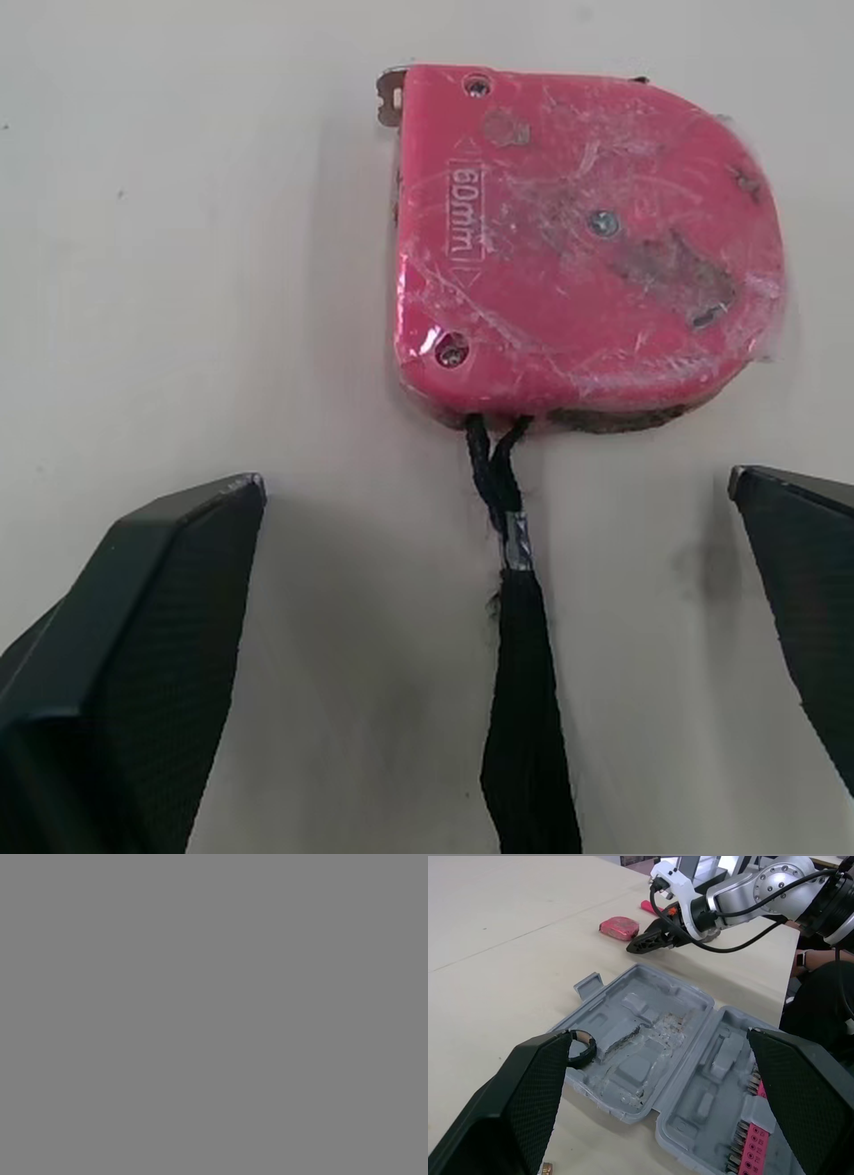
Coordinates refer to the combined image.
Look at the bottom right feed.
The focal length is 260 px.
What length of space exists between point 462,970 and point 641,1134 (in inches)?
11.70

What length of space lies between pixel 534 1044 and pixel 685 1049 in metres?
0.217

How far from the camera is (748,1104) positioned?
235mm

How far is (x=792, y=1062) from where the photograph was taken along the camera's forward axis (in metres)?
0.074

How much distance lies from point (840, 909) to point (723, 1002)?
0.540 ft

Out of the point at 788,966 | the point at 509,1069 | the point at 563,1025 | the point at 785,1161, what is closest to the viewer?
the point at 509,1069

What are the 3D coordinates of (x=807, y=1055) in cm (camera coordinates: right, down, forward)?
(4.4, 1.0, 6.9)

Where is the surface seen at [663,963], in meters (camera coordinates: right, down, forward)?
(0.037, -0.085, 0.419)

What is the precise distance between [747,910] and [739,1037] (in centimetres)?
15.3

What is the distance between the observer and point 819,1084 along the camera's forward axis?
64 mm

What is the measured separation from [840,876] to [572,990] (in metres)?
0.321

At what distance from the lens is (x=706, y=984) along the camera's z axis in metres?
0.395

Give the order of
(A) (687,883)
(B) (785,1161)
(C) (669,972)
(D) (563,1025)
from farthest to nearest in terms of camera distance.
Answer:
(C) (669,972), (A) (687,883), (D) (563,1025), (B) (785,1161)

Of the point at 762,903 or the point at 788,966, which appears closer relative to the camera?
the point at 762,903

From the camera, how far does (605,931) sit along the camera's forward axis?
1.496 feet

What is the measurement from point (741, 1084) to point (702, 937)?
0.686 ft

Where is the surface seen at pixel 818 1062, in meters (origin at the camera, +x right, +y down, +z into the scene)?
(0.046, 0.012, 0.067)

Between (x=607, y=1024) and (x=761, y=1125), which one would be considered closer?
(x=761, y=1125)

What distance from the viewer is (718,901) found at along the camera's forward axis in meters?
0.333

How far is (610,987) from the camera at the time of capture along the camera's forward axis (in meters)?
0.320

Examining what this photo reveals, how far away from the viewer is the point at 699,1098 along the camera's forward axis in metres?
0.238

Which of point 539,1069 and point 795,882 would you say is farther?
point 795,882

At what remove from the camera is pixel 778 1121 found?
3.28 inches
